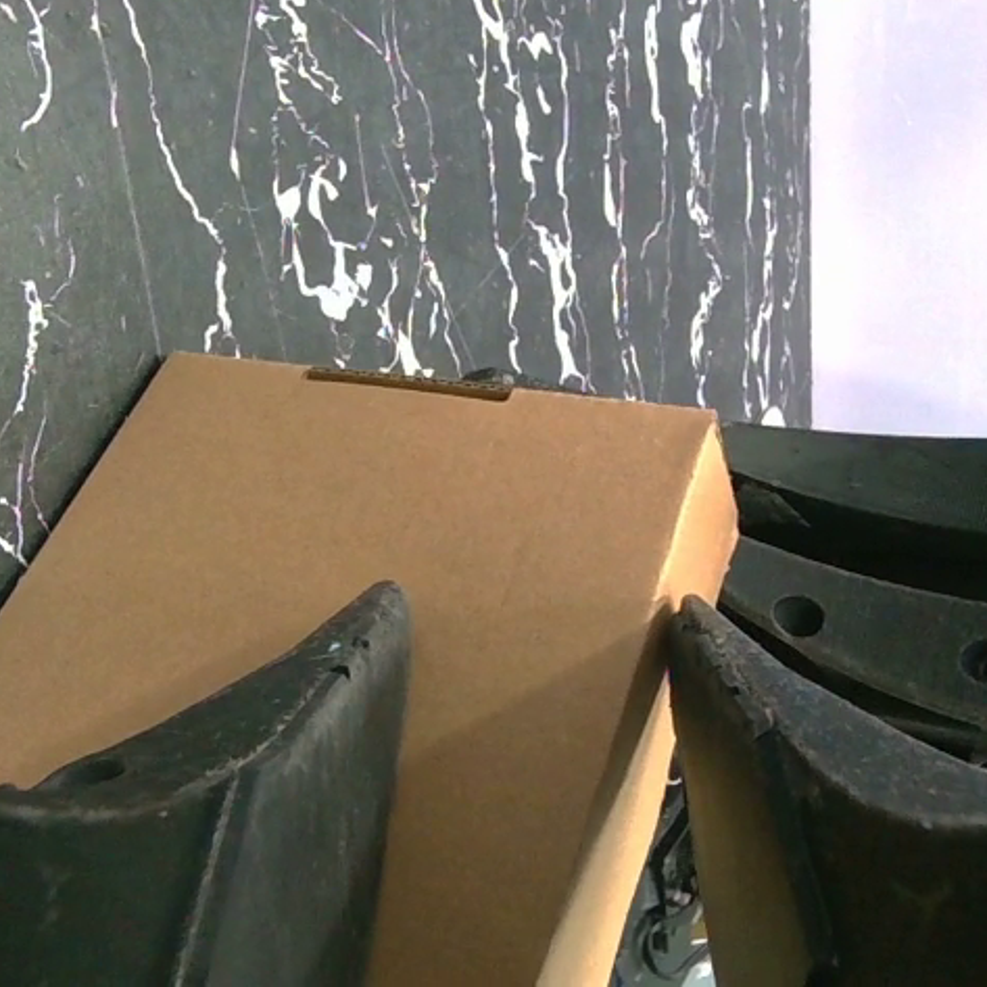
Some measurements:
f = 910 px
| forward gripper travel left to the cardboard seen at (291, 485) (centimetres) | 3 |
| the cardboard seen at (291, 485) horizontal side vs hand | left |
